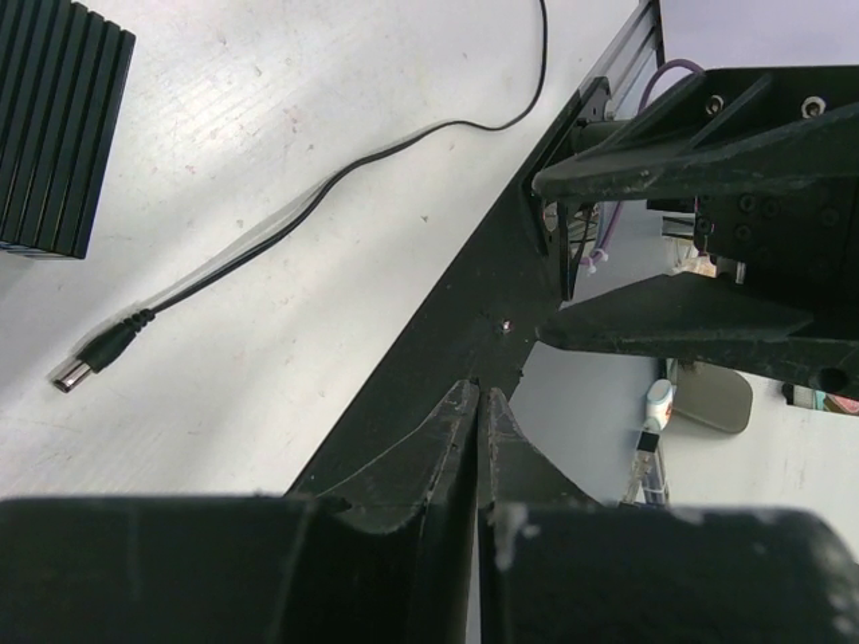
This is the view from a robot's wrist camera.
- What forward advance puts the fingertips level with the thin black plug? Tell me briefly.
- Approx. 3.1 centimetres.
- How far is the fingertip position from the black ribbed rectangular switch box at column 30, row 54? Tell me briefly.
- Around 13.8 centimetres, I'd say.
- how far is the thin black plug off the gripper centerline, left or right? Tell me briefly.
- Probably 11.9 centimetres to the left.
